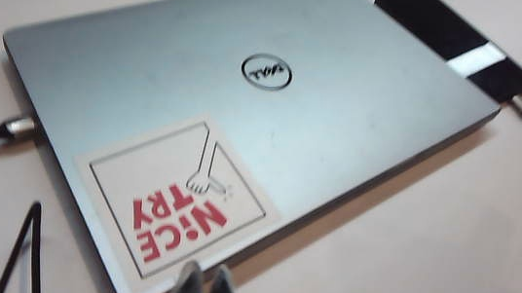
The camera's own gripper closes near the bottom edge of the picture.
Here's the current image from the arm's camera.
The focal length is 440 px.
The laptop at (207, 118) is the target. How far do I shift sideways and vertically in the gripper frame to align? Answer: left by 2.1cm; down by 7.0cm
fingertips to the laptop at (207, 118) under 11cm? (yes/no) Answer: no
